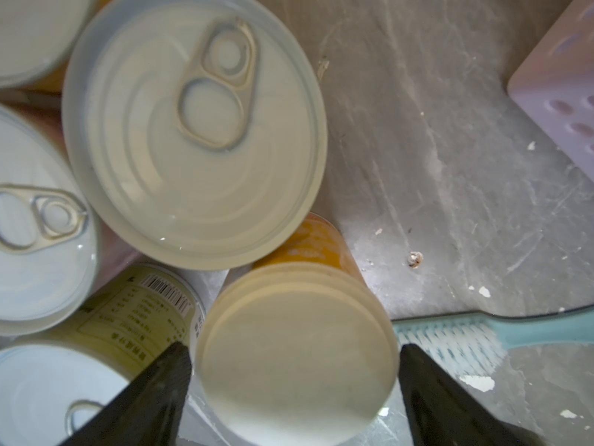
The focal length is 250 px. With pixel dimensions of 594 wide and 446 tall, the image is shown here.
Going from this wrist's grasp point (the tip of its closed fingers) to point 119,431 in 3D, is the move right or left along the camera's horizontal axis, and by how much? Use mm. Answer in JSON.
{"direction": "left", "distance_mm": 41}

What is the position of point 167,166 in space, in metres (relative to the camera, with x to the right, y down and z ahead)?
(-0.039, -0.016, 0.073)

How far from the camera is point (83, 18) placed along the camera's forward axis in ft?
0.20

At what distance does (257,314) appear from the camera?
0.235 ft

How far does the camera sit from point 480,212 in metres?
0.14

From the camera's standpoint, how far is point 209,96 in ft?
0.23

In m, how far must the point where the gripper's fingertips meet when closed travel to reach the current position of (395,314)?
0.09

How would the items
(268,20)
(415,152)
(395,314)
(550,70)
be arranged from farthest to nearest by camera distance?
(395,314) → (415,152) → (550,70) → (268,20)

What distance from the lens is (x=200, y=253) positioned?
0.08m

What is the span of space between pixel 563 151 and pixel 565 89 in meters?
0.05

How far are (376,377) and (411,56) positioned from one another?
132mm

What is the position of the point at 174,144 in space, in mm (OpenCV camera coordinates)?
(-36, -22, 72)

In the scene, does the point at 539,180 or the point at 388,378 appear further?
the point at 539,180

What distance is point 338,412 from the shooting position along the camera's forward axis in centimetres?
8.3

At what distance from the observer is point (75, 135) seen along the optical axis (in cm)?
6.8

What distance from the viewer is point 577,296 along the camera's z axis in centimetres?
16.3

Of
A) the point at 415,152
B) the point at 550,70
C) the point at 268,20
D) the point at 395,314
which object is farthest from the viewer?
the point at 395,314

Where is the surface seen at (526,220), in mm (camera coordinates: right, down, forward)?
(132, -2, 147)

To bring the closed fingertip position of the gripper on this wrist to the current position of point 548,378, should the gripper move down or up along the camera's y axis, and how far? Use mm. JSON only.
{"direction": "down", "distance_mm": 54}

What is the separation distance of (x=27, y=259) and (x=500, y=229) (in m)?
0.22

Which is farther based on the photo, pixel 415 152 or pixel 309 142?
pixel 415 152

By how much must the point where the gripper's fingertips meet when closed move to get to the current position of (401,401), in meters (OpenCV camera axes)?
(0.077, 0.071, 0.087)

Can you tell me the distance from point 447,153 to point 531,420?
0.662 ft

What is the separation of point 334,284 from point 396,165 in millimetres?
90

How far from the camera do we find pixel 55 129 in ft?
0.24

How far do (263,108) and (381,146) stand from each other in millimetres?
83
